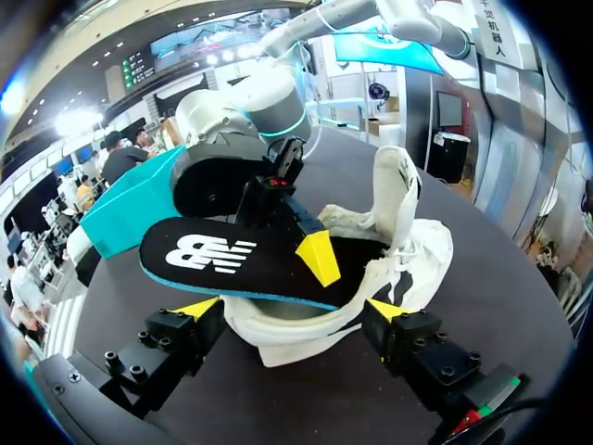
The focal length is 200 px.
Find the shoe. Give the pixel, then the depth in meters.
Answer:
(408,269), 0.161 meters

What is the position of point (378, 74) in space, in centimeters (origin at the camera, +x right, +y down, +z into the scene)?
(147.1, -267.7, 242.3)

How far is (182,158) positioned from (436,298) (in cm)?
31.8

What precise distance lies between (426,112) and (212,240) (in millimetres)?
2145

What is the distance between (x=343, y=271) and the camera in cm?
15.6

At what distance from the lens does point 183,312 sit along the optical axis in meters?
0.075

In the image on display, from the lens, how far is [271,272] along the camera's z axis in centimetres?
12.9

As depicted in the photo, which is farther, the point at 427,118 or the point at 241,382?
the point at 427,118

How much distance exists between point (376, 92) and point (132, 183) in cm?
309.8

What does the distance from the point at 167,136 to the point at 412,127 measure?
257.5 cm

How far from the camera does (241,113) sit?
226 mm

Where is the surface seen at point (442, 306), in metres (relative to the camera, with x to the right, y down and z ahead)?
(0.187, 0.100, 0.180)

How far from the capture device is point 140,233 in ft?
1.201

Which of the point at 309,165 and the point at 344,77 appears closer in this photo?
the point at 309,165

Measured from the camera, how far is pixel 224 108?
205 mm

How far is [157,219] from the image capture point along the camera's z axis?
365 mm

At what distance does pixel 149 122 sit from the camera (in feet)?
13.802

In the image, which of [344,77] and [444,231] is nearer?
[444,231]

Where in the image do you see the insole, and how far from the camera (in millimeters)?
(231, 260), 122 millimeters
